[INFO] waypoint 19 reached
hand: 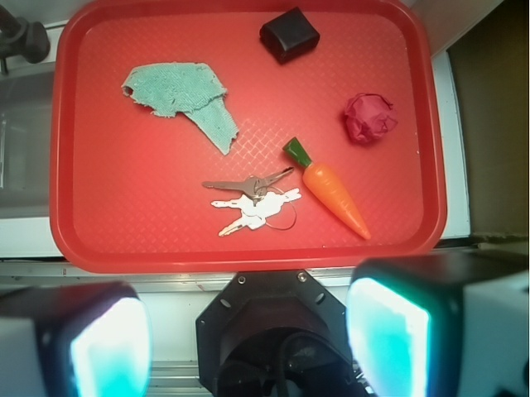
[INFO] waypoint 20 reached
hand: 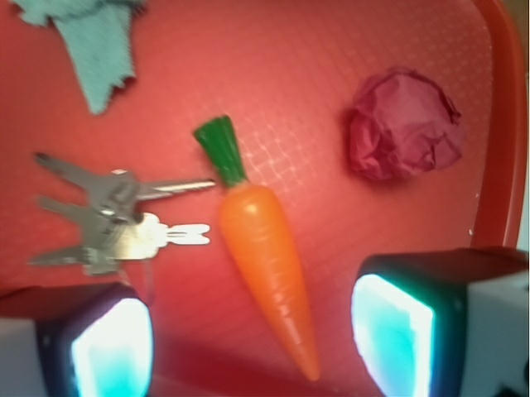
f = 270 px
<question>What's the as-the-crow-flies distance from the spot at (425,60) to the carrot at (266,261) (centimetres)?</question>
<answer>14.4</answer>
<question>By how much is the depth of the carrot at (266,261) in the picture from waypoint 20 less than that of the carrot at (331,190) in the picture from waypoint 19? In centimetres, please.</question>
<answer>15.0</answer>
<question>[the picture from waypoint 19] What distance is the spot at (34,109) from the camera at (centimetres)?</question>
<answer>28.6</answer>
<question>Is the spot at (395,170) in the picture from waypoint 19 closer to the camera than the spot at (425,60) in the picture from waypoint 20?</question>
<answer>no</answer>
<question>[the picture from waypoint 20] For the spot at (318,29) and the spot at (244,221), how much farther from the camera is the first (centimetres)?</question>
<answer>3.4</answer>
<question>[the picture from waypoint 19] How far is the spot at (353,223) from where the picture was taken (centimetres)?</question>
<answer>26.7</answer>
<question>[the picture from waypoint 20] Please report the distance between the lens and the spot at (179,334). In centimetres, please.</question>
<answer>12.9</answer>
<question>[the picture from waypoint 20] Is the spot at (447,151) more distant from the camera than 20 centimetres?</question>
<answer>no</answer>
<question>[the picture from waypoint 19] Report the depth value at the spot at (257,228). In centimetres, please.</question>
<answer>28.0</answer>
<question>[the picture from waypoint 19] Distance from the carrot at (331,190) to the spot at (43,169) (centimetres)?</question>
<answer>30.5</answer>
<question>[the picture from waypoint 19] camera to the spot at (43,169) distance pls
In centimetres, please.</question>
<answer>28.3</answer>
